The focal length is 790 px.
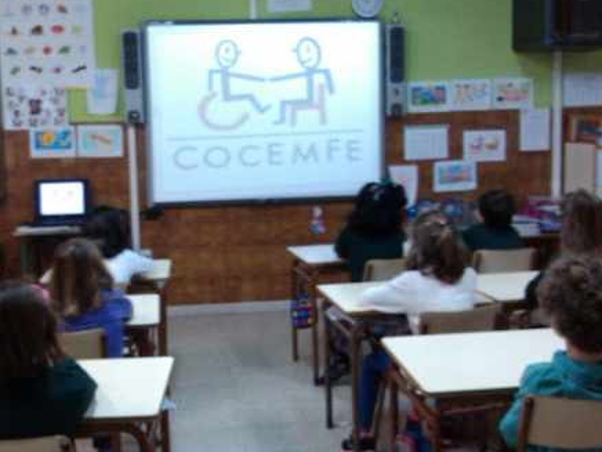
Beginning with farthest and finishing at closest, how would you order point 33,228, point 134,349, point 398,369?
point 33,228, point 134,349, point 398,369

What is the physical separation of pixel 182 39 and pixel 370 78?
1.39 metres

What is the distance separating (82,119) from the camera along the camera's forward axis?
5533 millimetres

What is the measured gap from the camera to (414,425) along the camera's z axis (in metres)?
2.82

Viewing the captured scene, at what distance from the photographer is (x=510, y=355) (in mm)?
2439

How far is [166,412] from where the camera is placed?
101 inches

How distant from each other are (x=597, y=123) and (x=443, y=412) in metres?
4.45

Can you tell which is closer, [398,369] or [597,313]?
[597,313]

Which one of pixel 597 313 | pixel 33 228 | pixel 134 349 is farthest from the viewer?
pixel 33 228

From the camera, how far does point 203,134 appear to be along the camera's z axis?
564 cm

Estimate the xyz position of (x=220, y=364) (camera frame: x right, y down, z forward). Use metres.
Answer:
(-0.47, 0.81, 4.65)

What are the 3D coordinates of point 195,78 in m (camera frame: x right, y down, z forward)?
(-0.75, -1.05, 5.57)

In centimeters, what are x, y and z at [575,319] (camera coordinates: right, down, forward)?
(65, 22, 194)

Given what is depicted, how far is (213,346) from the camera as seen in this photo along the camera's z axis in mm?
5030

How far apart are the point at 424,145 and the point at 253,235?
145 cm

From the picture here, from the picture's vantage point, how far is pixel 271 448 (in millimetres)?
3461

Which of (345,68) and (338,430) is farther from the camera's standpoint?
(345,68)

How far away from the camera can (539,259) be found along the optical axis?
4.70m

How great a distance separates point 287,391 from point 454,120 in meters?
2.78

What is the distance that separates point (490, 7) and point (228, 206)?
248cm

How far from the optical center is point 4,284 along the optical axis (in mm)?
2022

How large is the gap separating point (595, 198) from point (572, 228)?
15 cm

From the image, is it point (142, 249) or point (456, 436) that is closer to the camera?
point (456, 436)
